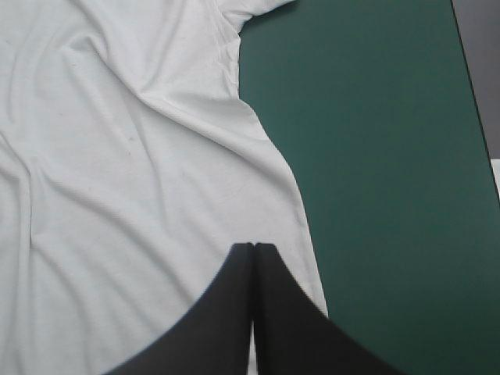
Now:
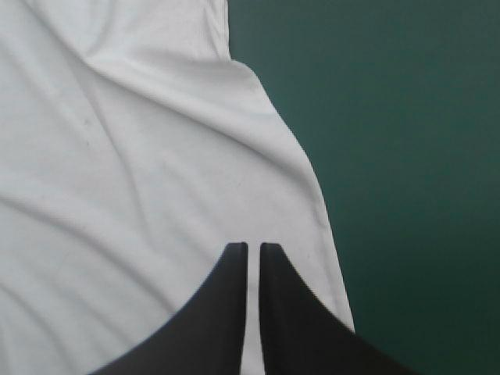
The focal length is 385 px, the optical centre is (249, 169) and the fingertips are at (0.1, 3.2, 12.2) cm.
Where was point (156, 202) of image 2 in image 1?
[175, 199]
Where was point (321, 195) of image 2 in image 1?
[301, 201]
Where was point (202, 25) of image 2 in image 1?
[220, 79]
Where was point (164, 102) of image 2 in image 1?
[189, 126]
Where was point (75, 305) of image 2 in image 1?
[100, 276]
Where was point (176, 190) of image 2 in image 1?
[191, 191]
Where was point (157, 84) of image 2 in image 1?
[186, 114]
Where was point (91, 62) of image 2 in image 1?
[143, 96]
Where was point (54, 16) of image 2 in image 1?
[121, 67]
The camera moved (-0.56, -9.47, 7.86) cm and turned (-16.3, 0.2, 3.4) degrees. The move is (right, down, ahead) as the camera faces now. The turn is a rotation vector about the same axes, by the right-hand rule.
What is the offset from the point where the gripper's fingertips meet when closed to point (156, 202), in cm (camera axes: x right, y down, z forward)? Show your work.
In image 1: (175, 199)
Lens distortion: small
With the camera's turn undone = (175, 199) rotated by (16.3, -0.2, -3.4) degrees = (171, 93)
Shift in y = 93 − 202 = -109 px
Pixels from centre = 93 − 169 = -76 px
Depth = (focal length × move down − pixels from centre × move ahead) / shift = (385 × (-9.47) − (-76) × 7.86) / (-109) = (-3645.95 − (-597.36)) / (-109) = -3048.59 / (-109) = 28.0 cm
Right of the camera = (x − centre x) × depth / focal length = (156 − 249) × 28.0 / 385 = -6.8 cm
Down from the camera = (y − centre y) × depth / focal length = (202 − 169) × 28.0 / 385 = 2.4 cm
Offset = (right, down, depth) − fingertips = (-6.8, 2.4, 28.0) − (0.1, 3.2, 12.2) = (-6.9, -0.8, 15.8) cm
If I closed now, would that point be between the fingertips? no
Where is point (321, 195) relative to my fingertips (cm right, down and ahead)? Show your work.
In image 1: (301, 201)
Lens distortion: small
With the camera's turn undone = (301, 201) rotated by (16.3, -0.2, -3.4) degrees = (299, 87)
Shift in y = 87 − 195 = -108 px
Pixels from centre = 87 − 169 = -82 px
Depth = (focal length × move down − pixels from centre × move ahead) / shift = (385 × (-9.47) − (-82) × 7.86) / (-108) = (-3645.95 − (-644.52)) / (-108) = -3001.43 / (-108) = 27.8 cm
Right of the camera = (x − centre x) × depth / focal length = (321 − 249) × 27.8 / 385 = 5.2 cm
Down from the camera = (y − centre y) × depth / focal length = (195 − 169) × 27.8 / 385 = 1.9 cm
Offset = (right, down, depth) − fingertips = (5.2, 1.9, 27.8) − (0.1, 3.2, 12.2) = (5.1, -1.3, 15.6) cm
If I closed now, would that point be between the fingertips? no
